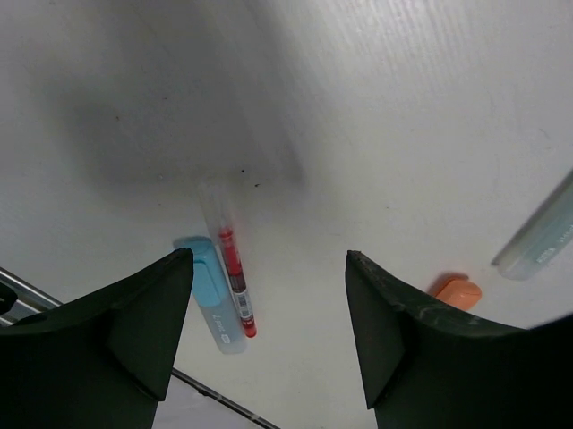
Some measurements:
In this picture, the light-blue cap @ (x=210, y=295) is left of the gripper or right? Answer: left
In this picture, the red core @ (x=235, y=281) is left of the gripper or right? Answer: left
The red core @ (x=235, y=281) — depth? Answer: about 22.6 centimetres
